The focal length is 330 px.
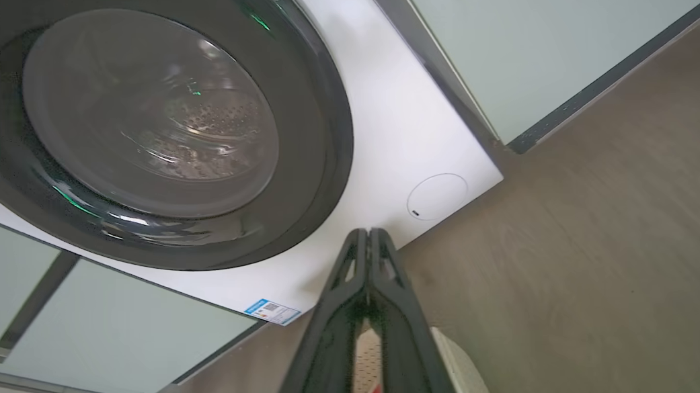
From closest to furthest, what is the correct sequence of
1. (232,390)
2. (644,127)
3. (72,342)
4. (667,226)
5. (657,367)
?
(657,367), (667,226), (644,127), (72,342), (232,390)

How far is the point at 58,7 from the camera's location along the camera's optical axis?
1.093ft

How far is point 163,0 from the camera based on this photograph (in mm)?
338

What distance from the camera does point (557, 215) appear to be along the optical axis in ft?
1.696

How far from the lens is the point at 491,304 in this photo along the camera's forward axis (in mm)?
521

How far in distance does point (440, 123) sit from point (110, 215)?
0.524m

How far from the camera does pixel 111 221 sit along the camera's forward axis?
1.720 ft

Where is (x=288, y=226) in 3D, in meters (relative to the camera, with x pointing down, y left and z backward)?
(0.046, 0.097, -0.532)

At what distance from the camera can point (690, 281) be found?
368mm

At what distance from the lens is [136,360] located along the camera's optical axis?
0.863m

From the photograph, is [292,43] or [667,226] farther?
[667,226]

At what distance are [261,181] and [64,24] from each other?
29.0cm

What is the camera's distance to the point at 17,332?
0.723m

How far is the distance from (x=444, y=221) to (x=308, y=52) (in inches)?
17.17

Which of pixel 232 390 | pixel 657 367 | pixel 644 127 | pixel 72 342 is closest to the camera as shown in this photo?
pixel 657 367

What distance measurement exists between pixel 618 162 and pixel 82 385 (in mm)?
1345

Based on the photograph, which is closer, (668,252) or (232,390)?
(668,252)

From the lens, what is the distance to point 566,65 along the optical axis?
0.467 metres

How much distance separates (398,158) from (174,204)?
0.364m

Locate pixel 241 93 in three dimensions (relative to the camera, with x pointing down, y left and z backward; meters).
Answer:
(-0.135, 0.142, -0.433)

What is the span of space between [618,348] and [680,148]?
0.297 m

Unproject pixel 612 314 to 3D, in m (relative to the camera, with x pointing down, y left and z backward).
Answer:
(0.152, -0.334, -0.408)

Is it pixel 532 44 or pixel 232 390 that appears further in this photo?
pixel 232 390
